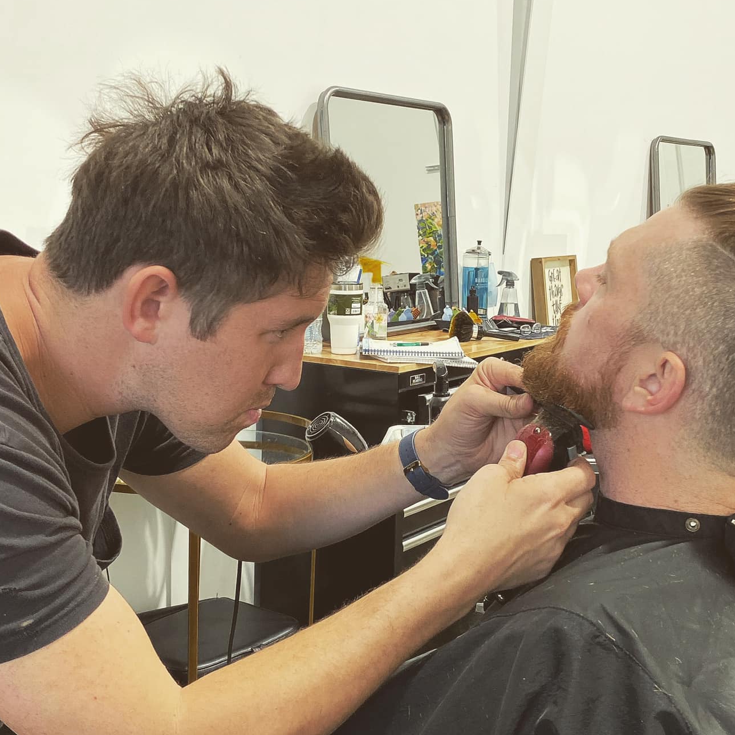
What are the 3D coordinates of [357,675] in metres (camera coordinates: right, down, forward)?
(-0.01, 0.33, 1.06)

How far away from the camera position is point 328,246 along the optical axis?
1098 millimetres

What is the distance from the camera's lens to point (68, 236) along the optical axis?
1106mm

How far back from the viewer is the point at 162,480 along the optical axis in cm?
156

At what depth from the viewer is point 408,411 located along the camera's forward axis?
2.85m

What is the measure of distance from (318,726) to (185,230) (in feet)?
1.77

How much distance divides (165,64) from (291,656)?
2.17m

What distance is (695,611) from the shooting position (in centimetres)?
112

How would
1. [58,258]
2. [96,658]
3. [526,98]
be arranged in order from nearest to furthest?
[96,658]
[58,258]
[526,98]

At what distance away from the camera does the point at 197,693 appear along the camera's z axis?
1007 millimetres

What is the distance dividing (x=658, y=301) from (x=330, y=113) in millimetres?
2246

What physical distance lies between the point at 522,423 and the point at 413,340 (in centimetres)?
187

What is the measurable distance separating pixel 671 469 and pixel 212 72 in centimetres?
211

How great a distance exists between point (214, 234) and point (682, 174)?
4941 mm

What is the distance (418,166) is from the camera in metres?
3.66

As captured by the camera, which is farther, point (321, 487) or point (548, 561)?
point (321, 487)

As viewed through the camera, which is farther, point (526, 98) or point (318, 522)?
point (526, 98)

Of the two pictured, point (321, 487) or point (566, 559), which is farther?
point (321, 487)

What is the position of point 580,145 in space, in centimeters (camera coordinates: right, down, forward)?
(103, -107, 467)

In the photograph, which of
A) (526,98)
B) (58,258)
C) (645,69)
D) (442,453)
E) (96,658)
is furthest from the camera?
(645,69)

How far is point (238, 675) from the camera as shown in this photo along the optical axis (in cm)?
104

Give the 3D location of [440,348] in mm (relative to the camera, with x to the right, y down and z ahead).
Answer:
(225, -58, 2989)

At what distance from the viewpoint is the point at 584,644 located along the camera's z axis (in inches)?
41.6
